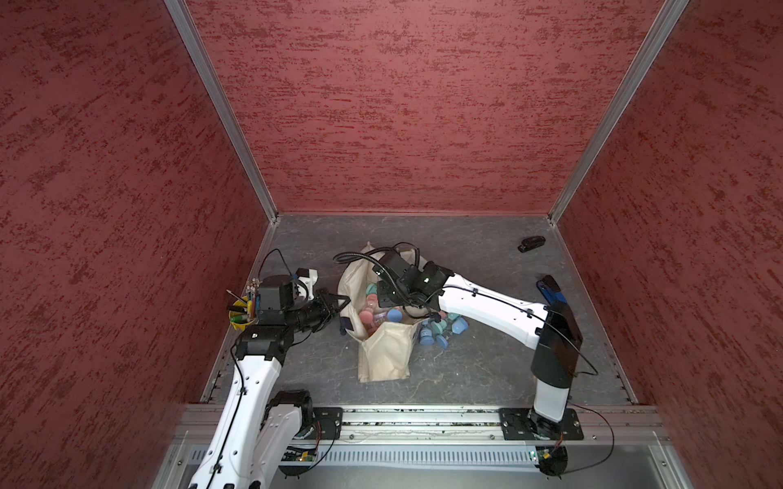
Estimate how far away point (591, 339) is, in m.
0.911
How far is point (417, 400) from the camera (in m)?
0.795
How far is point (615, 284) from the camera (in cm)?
92.1
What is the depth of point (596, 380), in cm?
83.3
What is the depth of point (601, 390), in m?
0.815
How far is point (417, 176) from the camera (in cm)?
111.2
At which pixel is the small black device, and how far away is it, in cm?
(528, 243), 110.0 cm
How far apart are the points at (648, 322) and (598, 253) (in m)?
0.270
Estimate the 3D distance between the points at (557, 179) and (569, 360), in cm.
85.7
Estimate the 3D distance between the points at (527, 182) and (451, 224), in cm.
33.2
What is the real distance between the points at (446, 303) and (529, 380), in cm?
48.2
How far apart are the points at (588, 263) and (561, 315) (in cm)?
72.1
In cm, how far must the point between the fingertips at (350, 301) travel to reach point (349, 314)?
3.4
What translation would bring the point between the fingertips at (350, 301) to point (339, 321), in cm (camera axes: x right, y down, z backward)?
-1.6, 3.9, 4.9
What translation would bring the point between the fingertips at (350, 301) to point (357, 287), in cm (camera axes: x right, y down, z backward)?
0.8, -2.2, -8.1
